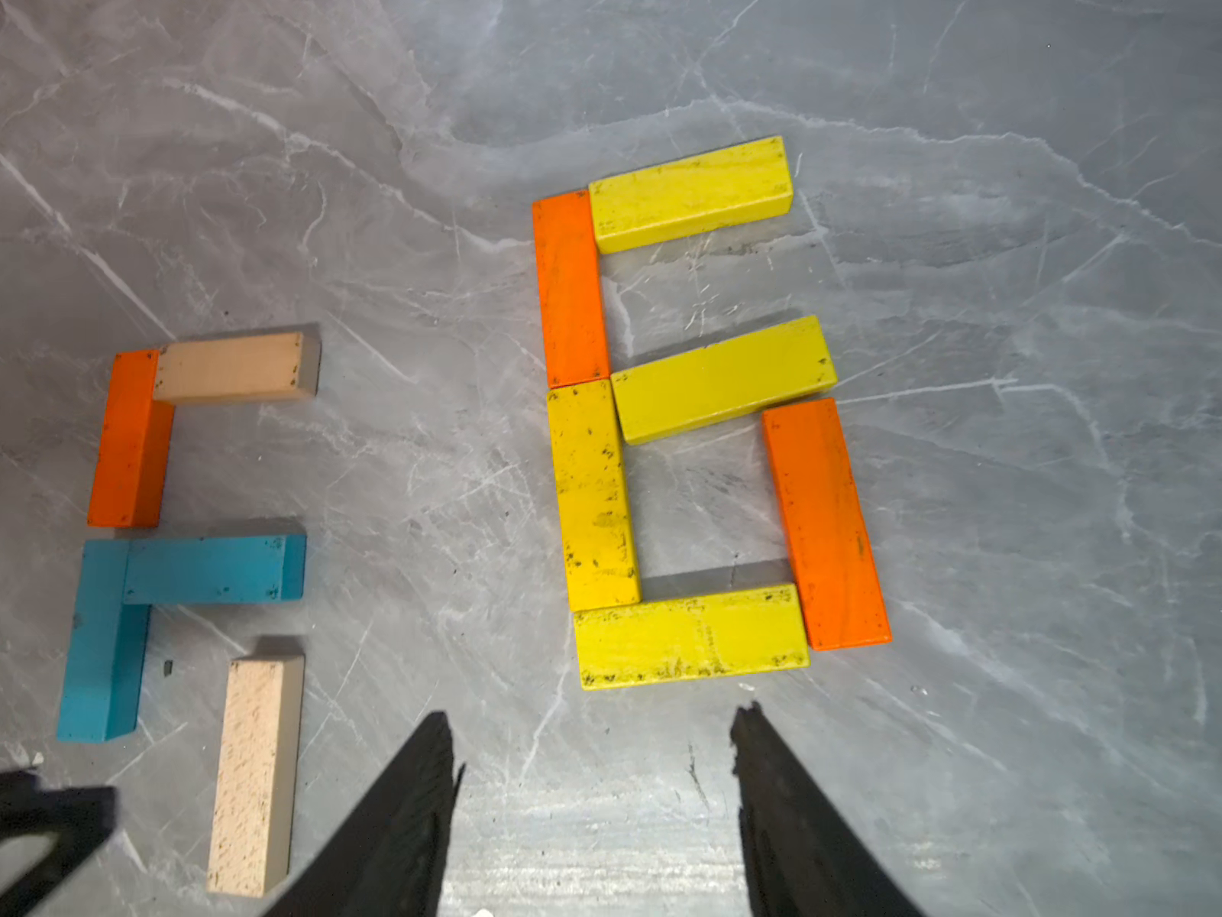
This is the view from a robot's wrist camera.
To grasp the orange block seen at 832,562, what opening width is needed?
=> 29 mm
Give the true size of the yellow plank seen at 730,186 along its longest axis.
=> 90 mm
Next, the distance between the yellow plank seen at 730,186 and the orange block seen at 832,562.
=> 158 mm
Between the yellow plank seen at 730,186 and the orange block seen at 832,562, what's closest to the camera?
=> the orange block
